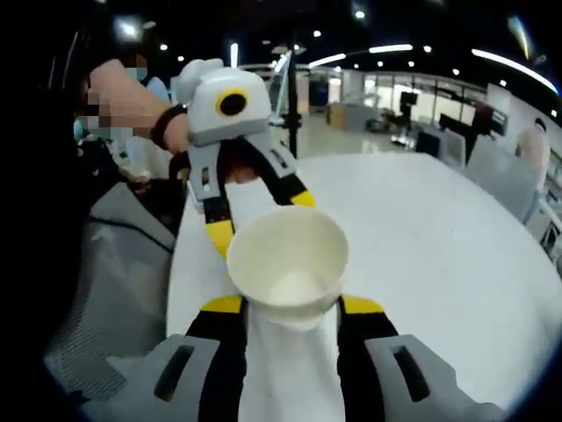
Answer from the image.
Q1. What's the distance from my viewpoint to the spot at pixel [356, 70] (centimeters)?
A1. 407.0 cm

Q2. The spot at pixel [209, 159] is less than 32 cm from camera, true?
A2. Yes

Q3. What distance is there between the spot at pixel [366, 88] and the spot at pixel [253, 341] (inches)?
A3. 244.0 in

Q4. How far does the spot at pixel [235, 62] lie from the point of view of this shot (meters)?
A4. 4.390 m

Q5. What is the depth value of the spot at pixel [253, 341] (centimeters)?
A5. 18.5 cm

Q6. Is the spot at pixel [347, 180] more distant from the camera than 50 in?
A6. No

